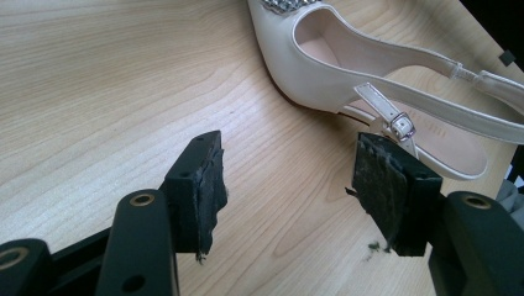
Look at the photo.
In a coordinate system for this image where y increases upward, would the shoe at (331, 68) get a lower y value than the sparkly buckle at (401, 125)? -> no
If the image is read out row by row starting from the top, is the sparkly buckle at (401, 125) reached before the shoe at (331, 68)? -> no
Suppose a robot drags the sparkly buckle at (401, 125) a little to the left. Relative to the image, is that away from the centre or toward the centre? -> toward the centre
